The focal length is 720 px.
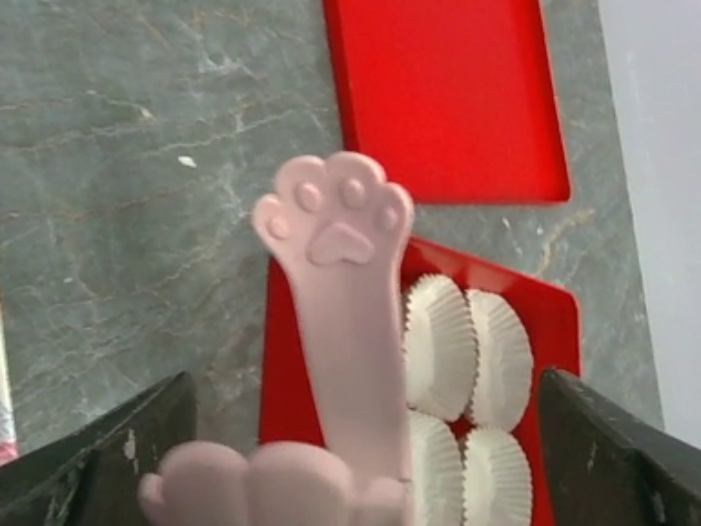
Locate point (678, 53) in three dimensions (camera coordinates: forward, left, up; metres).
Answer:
(0.701, -0.323, 0.206)

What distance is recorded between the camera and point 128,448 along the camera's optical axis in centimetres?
10.8

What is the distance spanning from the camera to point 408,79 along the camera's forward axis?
1.512ft

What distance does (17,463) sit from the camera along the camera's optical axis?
9.6 cm

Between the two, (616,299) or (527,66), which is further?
(616,299)

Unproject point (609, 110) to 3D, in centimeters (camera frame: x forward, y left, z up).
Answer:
(68.6, -24.9, 14.6)

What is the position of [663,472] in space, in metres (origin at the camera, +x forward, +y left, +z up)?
(0.089, -0.040, -0.027)

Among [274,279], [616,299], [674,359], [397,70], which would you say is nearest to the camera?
[274,279]

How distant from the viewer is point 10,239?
0.891 ft

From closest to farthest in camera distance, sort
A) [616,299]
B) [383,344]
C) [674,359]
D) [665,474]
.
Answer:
[665,474]
[383,344]
[616,299]
[674,359]

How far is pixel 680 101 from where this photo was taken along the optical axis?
0.700 m

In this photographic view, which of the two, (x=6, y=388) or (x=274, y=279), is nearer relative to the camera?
(x=6, y=388)

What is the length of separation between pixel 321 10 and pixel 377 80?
0.173ft

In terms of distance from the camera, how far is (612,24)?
0.724 m

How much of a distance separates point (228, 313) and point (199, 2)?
15.2 cm

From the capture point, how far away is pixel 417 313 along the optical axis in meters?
0.389

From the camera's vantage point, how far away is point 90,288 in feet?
0.952

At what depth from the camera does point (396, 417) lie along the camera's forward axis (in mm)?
152

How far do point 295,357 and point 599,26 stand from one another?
533 mm

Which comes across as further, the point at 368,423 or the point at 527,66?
the point at 527,66

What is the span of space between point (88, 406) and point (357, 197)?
0.624 ft

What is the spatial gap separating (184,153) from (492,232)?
0.249m

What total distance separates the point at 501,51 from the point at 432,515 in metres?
0.352
